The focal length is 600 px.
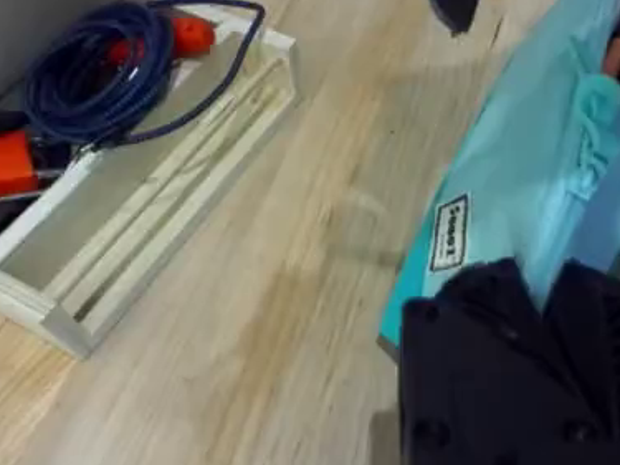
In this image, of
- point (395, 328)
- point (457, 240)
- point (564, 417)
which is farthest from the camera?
point (395, 328)

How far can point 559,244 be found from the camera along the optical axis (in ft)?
0.60

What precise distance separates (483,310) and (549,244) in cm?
4.3

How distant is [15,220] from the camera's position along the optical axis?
272 millimetres

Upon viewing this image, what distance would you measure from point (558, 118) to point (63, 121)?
220 millimetres

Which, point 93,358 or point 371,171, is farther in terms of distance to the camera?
point 371,171

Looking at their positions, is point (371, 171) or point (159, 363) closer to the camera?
point (159, 363)

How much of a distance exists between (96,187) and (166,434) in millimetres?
114

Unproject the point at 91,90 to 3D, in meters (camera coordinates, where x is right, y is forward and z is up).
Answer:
(-0.110, 0.327, 0.073)

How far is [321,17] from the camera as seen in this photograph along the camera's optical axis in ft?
1.29

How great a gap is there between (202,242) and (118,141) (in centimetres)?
6.1

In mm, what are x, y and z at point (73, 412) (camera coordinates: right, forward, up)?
(-97, 267, -75)

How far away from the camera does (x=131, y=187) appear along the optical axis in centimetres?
30.9

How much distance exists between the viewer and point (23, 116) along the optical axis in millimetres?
303

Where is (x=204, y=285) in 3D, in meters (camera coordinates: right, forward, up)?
(-0.049, 0.293, -0.025)

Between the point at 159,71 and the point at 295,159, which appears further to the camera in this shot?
the point at 295,159

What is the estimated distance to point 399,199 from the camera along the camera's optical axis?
1.013 ft

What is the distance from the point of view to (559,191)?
0.19 meters

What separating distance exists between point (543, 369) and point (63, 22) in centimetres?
29.1

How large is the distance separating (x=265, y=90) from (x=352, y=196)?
77 millimetres

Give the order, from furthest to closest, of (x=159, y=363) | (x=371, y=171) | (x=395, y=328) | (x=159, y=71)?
(x=371, y=171) → (x=159, y=71) → (x=159, y=363) → (x=395, y=328)

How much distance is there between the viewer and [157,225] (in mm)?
304

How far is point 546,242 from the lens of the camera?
0.18 meters
